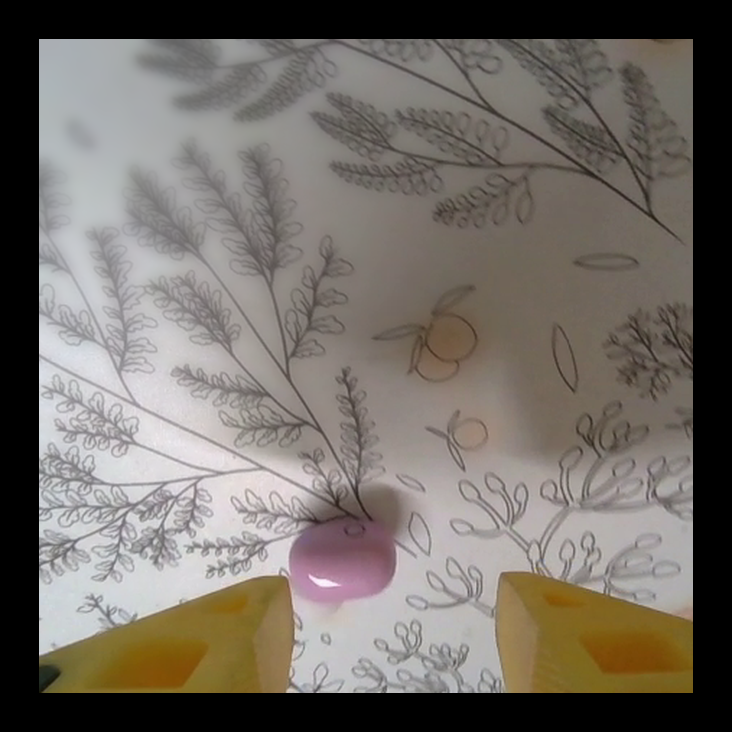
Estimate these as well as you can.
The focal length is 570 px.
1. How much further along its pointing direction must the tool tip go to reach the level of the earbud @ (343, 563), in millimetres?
15 mm
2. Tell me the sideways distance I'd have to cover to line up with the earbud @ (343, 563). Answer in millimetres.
left: 10 mm
